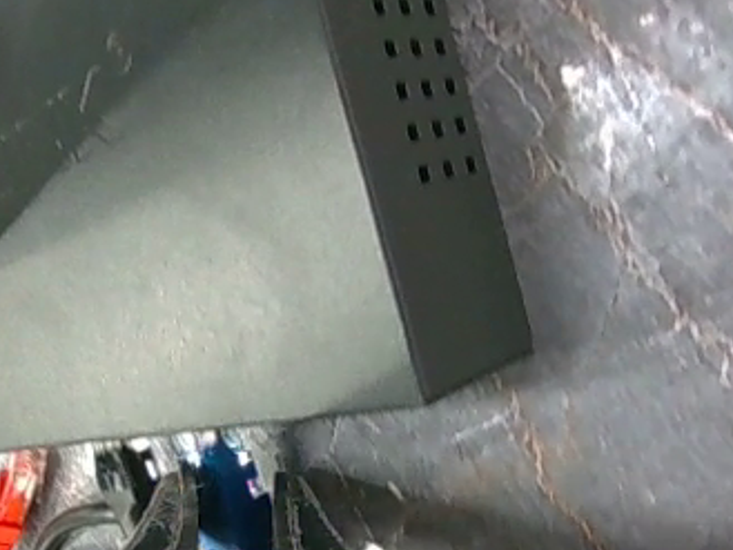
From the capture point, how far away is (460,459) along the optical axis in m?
0.128

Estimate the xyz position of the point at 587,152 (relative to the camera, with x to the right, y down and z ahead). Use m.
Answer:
(0.026, -0.014, 0.109)

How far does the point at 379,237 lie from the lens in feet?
0.323

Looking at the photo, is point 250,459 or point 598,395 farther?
point 250,459

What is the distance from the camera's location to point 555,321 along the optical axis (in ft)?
0.378

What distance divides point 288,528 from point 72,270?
0.184 feet

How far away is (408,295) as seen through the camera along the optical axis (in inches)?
3.90

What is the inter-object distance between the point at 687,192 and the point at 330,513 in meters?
0.078

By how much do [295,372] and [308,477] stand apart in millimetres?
46

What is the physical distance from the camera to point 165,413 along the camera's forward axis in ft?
0.421

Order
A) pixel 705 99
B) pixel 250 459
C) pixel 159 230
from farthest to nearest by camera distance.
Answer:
pixel 250 459 → pixel 159 230 → pixel 705 99

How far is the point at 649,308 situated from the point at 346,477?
0.194ft

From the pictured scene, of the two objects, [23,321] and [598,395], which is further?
[23,321]

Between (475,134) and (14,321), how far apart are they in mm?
89

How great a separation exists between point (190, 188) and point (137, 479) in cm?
7.0

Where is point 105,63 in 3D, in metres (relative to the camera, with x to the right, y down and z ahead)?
(-0.036, -0.029, 0.122)

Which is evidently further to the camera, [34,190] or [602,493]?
[34,190]

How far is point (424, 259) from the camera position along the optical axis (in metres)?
0.103

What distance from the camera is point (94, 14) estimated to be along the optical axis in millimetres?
121

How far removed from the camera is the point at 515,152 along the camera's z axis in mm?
115

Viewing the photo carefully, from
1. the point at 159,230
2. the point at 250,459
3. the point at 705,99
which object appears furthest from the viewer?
the point at 250,459

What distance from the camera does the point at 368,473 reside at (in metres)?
0.140

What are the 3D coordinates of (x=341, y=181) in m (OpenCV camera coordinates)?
(-0.003, -0.010, 0.100)
